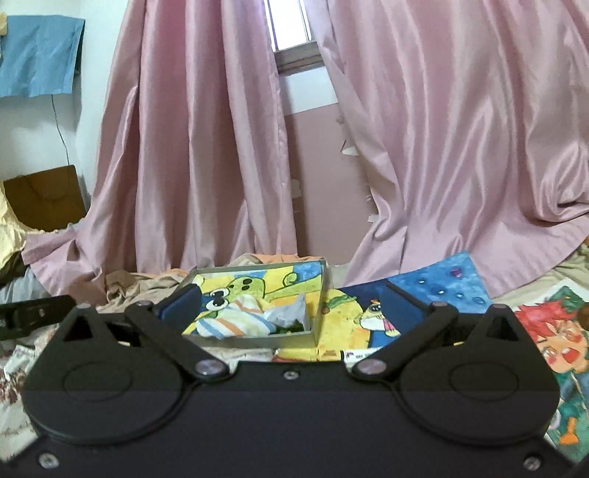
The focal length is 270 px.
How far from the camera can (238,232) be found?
85.7 cm

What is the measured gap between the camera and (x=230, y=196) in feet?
2.64

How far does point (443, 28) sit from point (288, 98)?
54.1 cm

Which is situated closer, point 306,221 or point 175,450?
point 175,450

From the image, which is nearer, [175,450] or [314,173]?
[175,450]

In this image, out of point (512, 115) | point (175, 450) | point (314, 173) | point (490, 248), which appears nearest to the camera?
point (175, 450)

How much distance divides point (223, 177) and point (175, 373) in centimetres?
77.1

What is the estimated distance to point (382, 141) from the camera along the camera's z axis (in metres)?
0.67

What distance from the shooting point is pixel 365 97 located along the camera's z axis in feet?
2.14

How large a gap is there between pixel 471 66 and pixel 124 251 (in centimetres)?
111.8

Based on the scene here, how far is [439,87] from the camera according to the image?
56.9cm

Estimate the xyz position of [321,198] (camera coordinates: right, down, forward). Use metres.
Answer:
(0.072, -0.138, 0.845)

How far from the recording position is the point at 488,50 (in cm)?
46.2

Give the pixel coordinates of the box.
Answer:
(254, 340)

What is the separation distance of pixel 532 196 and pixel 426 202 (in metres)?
0.33

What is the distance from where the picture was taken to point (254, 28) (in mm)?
675

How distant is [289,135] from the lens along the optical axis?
0.82m

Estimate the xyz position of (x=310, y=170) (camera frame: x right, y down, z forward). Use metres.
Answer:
(0.037, -0.224, 0.835)
